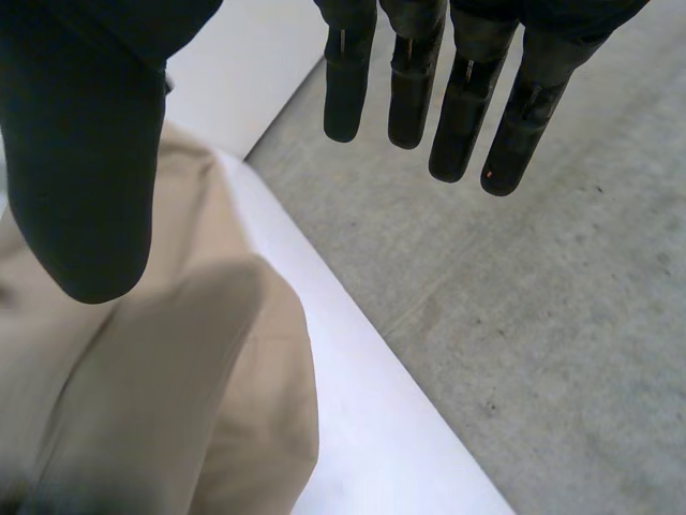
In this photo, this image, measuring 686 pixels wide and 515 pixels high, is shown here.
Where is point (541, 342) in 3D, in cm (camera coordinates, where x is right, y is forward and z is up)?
(31.1, 64.6, -13.7)

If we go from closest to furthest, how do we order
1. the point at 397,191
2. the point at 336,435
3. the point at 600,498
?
the point at 336,435 → the point at 600,498 → the point at 397,191

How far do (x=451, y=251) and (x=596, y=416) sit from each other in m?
0.326

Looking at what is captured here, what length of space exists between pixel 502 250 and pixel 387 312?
234 millimetres

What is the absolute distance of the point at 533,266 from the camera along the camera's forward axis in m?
0.670

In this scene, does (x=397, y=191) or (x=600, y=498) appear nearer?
(x=600, y=498)

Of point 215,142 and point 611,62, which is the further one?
point 215,142

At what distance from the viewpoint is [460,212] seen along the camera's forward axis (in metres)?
0.749

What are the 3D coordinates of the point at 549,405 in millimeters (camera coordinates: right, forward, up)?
(314, 627, -226)

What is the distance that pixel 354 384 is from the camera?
0.574m

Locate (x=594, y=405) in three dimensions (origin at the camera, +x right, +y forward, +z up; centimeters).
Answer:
(36.3, 59.6, -21.5)

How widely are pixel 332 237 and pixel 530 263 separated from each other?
15.28 inches

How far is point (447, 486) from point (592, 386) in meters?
0.255

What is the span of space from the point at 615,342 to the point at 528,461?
0.715ft

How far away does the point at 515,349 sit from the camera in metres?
0.665

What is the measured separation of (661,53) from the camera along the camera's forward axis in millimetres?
621

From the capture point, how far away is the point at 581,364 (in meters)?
0.613

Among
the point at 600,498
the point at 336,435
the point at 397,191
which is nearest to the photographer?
the point at 336,435

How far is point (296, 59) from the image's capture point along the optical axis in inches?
37.03

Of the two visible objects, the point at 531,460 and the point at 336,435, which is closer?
the point at 336,435

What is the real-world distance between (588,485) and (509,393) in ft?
0.502

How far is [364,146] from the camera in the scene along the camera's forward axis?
34.75 inches

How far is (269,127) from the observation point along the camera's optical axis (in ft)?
3.415
